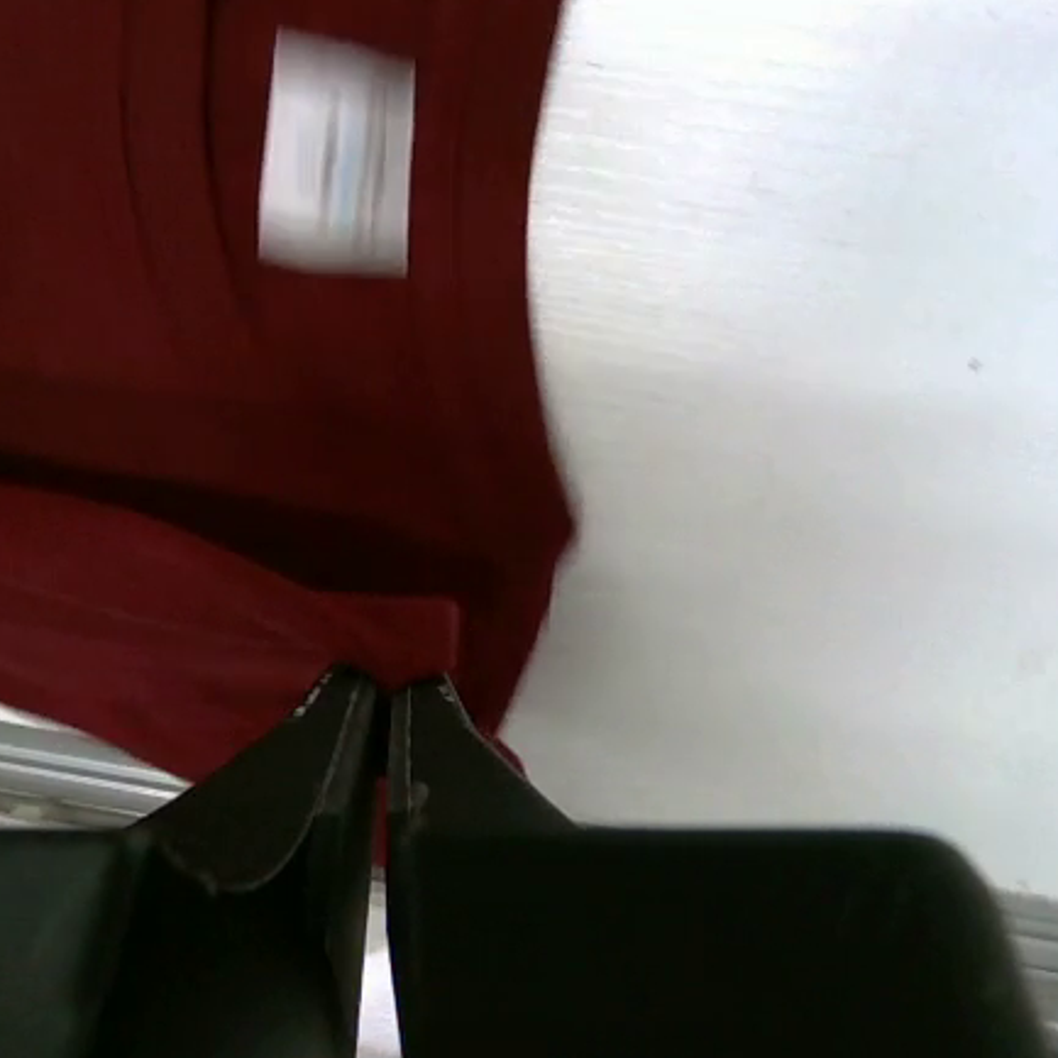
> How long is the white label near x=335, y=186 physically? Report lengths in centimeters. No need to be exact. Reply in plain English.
The length of the white label near x=335, y=186 is about 4 cm.
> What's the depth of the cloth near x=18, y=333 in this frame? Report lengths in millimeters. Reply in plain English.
The estimated depth of the cloth near x=18, y=333 from the camera is 201 mm.
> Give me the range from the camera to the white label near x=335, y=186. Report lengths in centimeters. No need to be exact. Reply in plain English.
The distance between the lens and the white label near x=335, y=186 is 18 cm.
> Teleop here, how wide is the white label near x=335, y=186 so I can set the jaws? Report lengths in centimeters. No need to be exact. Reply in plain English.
To fit around the white label near x=335, y=186, the fingers should spread 3 cm.
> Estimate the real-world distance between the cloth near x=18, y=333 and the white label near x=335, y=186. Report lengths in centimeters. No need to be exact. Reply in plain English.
The distance of the cloth near x=18, y=333 from the white label near x=335, y=186 is about 8 cm.
